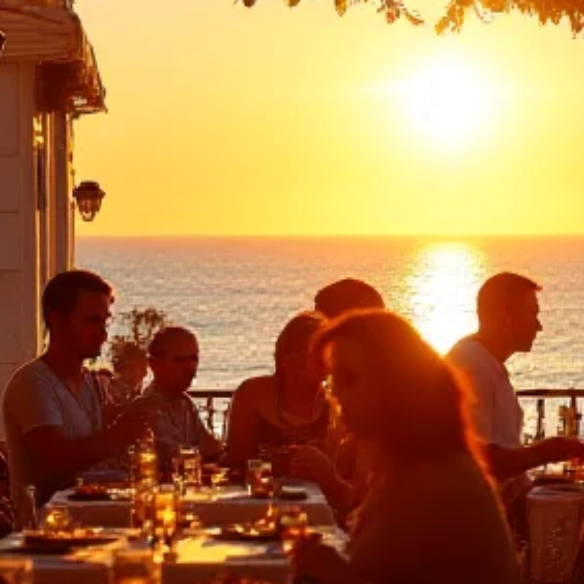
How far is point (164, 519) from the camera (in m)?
6.50
